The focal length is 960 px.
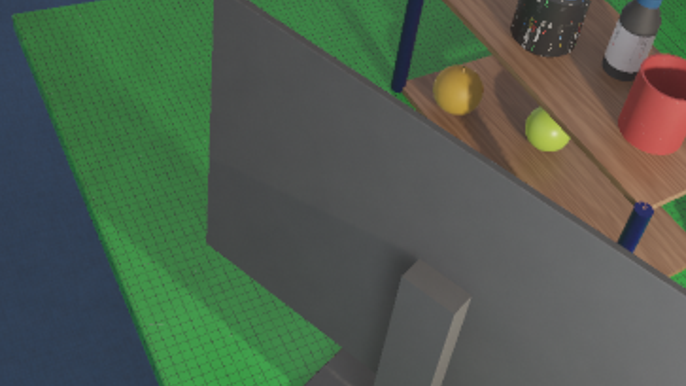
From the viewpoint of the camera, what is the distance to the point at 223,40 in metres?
0.841

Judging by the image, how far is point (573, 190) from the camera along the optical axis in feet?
4.160

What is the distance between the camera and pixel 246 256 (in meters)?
1.019

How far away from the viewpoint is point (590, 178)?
128.6 centimetres

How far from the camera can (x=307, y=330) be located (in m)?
1.097

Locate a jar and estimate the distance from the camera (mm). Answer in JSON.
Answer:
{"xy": [552, 4], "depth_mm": 1073}

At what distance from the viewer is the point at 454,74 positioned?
1.300m

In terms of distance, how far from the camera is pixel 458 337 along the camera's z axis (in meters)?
0.848

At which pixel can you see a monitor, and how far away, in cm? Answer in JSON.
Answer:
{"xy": [471, 316], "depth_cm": 81.9}
